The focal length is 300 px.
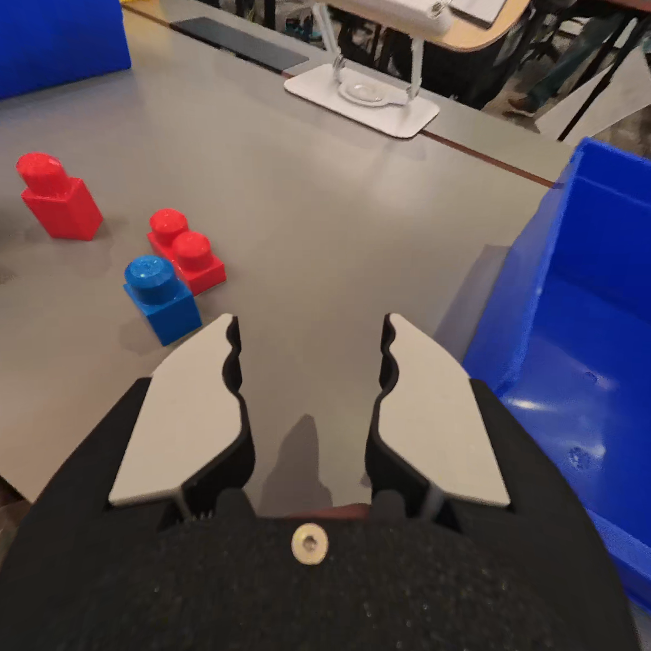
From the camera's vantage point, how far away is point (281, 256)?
0.911 feet

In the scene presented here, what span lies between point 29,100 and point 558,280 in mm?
636

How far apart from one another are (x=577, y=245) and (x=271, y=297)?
308 mm

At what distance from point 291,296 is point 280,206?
12.2 centimetres

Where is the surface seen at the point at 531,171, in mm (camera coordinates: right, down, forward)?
(294, -220, 455)

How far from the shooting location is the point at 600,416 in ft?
0.766

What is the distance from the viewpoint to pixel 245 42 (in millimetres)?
576

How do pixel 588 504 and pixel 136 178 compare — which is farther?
pixel 136 178

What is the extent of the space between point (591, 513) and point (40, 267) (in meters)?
0.382

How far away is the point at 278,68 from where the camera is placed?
0.529 m

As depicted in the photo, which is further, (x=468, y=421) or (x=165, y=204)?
(x=165, y=204)

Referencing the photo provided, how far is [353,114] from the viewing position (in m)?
0.463

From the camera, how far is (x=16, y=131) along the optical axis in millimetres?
318

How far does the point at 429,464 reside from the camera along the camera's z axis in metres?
0.066

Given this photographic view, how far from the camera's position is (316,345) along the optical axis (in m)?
0.229

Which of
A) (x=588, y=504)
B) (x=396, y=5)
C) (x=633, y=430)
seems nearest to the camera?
(x=588, y=504)

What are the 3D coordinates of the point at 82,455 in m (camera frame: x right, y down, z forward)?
(-0.055, 0.029, 0.063)

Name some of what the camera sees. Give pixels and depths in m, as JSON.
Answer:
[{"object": "blue bin", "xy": [593, 366], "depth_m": 0.260}, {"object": "dark flat slab", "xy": [238, 43], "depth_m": 0.567}, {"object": "blue block", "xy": [162, 301], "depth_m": 0.182}, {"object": "two-stud block", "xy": [187, 251], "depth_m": 0.213}, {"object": "red one-stud block", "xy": [60, 200], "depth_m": 0.218}]
